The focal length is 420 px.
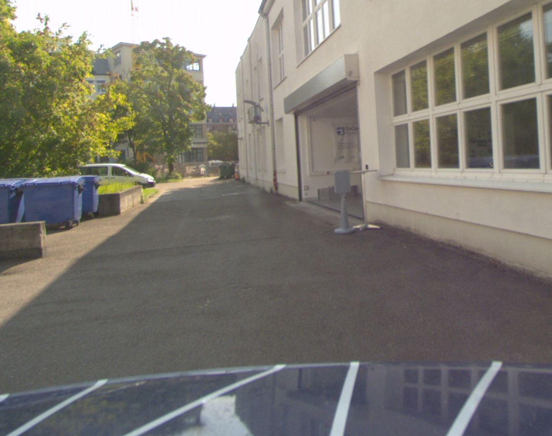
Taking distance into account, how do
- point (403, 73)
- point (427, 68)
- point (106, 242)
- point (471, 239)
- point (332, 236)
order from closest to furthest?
point (471, 239), point (427, 68), point (403, 73), point (332, 236), point (106, 242)

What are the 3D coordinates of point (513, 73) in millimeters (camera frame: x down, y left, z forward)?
(-2574, -4302, 6693)

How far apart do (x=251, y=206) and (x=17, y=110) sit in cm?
828

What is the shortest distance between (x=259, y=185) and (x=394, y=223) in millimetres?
17742

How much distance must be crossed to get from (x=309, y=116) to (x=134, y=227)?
6.47m

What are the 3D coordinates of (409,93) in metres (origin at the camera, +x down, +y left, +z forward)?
(-2.24, -2.46, 7.17)

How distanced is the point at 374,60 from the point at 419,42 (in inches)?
71.9

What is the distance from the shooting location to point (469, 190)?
18.5 feet

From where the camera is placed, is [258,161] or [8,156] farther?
[258,161]

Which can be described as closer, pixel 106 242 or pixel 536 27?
pixel 536 27

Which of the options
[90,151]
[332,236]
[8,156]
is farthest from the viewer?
[90,151]

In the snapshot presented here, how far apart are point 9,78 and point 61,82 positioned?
11.6ft

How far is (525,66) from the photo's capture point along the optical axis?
6231 millimetres

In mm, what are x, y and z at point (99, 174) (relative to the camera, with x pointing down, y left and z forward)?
(-2965, 10761, 29139)

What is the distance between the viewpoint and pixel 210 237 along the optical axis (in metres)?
10.2

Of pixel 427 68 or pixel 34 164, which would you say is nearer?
pixel 427 68

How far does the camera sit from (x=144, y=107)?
155 feet

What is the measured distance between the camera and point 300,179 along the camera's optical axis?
50.3 feet

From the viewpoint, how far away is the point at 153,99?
4446 centimetres

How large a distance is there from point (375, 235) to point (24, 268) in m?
5.80

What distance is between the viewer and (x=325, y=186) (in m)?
15.5

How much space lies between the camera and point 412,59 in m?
6.27

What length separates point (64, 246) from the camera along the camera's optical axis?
34.1 ft
